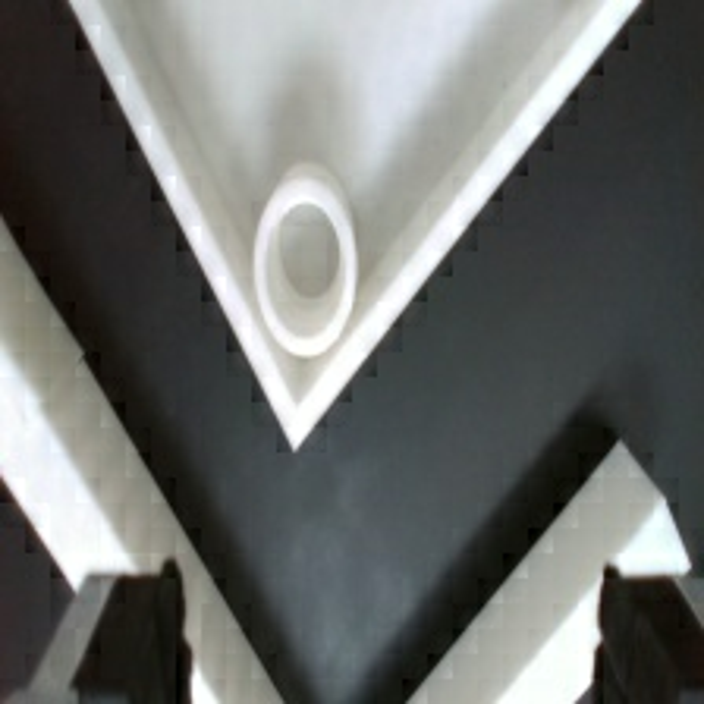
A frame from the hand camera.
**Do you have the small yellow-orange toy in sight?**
no

**I want to know how far the spot at (x=642, y=287) is from the camera.**
Its depth is about 0.192 m.

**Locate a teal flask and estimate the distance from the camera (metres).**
I can't spot any teal flask.

**In this image, is the spot at (x=482, y=89) over 0.3 m away from the camera?**
no

